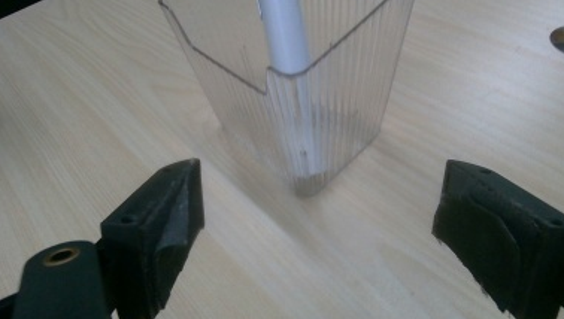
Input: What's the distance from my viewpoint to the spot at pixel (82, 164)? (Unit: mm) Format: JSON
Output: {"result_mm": 258}
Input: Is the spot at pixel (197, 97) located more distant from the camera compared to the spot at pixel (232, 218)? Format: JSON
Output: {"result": true}
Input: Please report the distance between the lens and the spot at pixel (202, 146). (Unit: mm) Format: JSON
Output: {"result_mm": 251}
